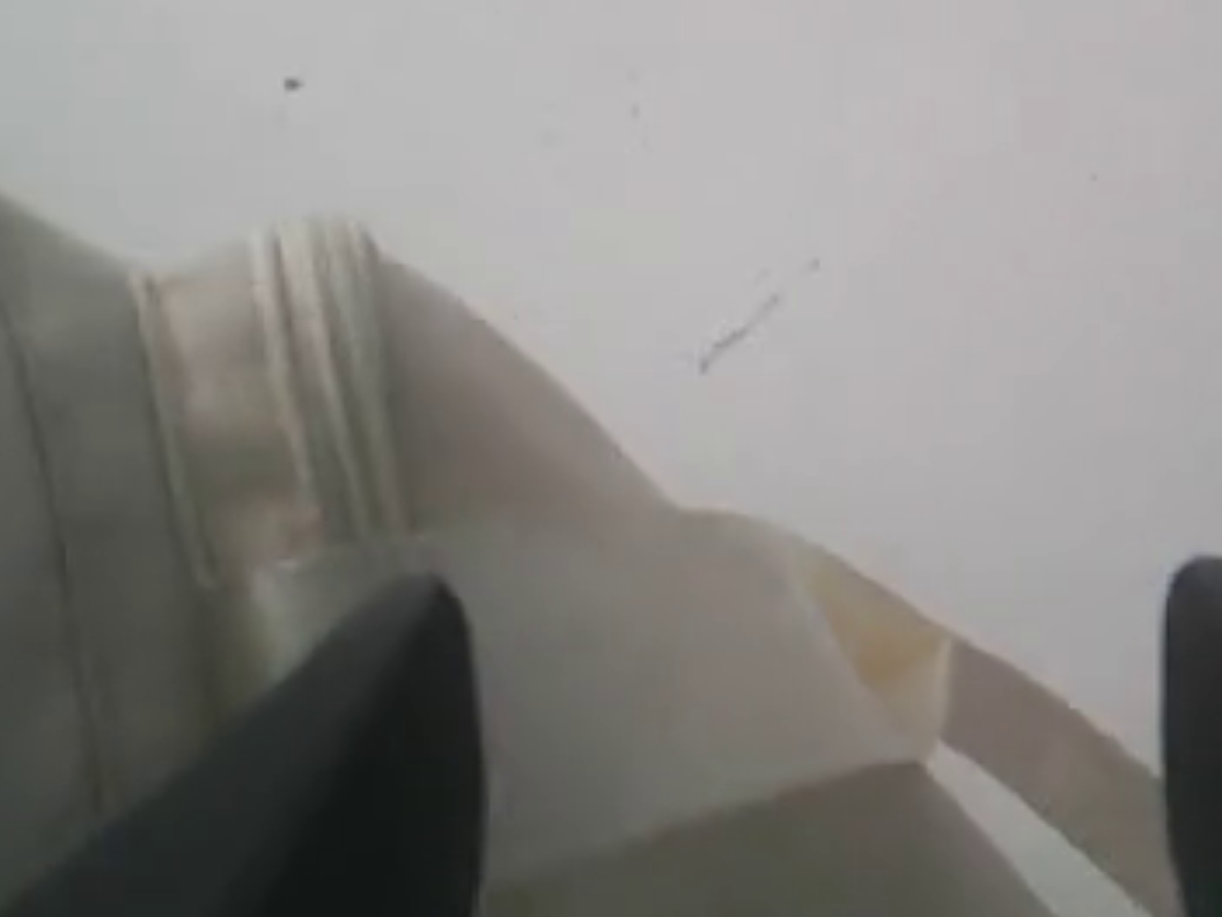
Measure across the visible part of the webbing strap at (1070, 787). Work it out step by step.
Physical size ≈ 2.1 cm
Edges: (1044, 818), (1112, 739)
Apparent size = √((1112 - 1044)² + (818 - 739)²) = 104 px
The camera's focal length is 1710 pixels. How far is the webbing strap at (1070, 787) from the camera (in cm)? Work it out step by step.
Depth = focal length · physical size / apparent size = 1710 · 2.1 / 104 = 34.5 cm
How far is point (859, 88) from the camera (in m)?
0.450
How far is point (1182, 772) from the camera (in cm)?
11.1
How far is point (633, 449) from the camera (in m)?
0.376
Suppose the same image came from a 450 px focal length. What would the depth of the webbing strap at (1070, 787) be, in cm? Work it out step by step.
Depth = focal length · physical size / apparent size = 450 · 2.1 / 104 = 9.1 cm
